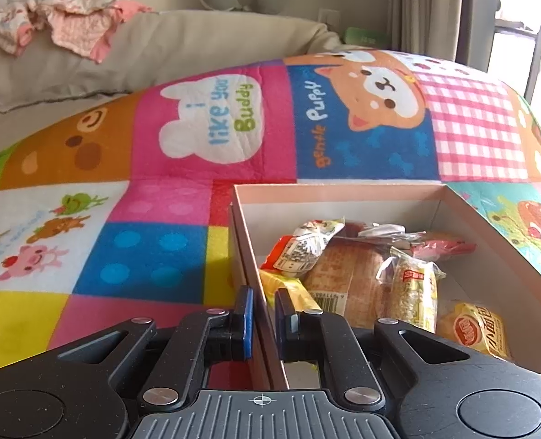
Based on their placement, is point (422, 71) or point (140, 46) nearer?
point (422, 71)

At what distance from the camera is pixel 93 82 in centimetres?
93.0

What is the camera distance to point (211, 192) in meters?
0.365

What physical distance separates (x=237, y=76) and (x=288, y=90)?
2.93 inches

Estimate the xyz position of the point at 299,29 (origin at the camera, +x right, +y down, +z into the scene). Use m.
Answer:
(0.092, -0.586, 0.935)

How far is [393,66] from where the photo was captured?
1.566 feet

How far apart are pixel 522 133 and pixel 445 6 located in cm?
47.2

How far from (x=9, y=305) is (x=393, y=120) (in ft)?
1.549

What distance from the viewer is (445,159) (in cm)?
42.9

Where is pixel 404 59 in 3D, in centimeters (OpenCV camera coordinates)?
(23.4, -27.7, 51.5)

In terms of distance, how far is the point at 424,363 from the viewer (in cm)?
6.9

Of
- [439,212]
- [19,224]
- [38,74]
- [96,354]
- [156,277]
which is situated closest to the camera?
[96,354]

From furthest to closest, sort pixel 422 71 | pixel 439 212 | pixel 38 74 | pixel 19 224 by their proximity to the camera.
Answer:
pixel 38 74, pixel 422 71, pixel 19 224, pixel 439 212

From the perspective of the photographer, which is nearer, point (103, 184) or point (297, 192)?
point (297, 192)

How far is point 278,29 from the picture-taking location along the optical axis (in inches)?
36.76

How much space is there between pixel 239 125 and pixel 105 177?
0.174 metres

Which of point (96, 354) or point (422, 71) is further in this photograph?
point (422, 71)

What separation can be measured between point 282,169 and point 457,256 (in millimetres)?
225

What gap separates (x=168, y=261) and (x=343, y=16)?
47.17 inches

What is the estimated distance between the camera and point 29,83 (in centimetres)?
89.3

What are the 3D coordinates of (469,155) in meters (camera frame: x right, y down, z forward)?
(0.293, -0.093, 0.435)

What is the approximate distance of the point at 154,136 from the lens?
38.8 cm

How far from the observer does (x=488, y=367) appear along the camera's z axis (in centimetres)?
6.2
